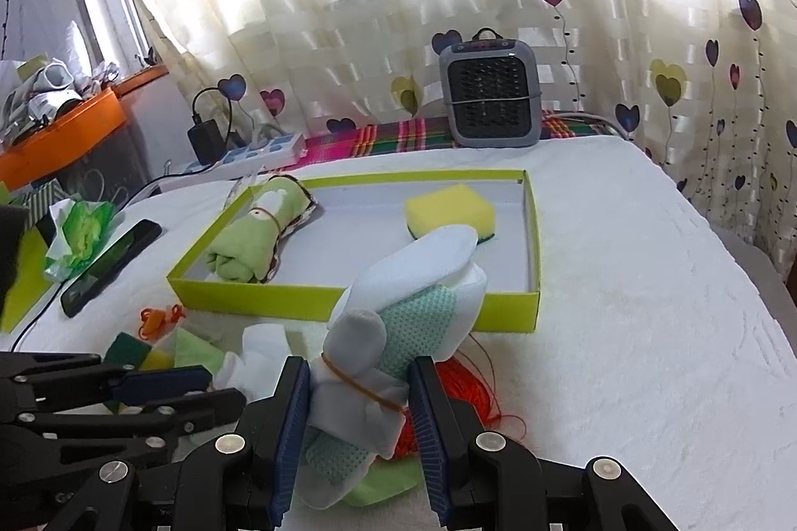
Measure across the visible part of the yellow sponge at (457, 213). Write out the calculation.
Actual span: about 6.8 cm
Opposite edges: (405, 213), (494, 213)
Apparent span = 494 - 405 = 89 px
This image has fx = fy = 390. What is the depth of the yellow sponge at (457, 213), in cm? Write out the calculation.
Distance = focal length * actual span / apparent span = 390 * 6.8 / 89 = 29.8 cm
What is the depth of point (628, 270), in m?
0.233
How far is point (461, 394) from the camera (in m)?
0.187
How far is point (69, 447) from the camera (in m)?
0.096
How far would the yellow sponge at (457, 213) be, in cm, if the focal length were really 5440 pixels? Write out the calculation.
Distance = focal length * actual span / apparent span = 5440 * 6.8 / 89 = 415.6 cm
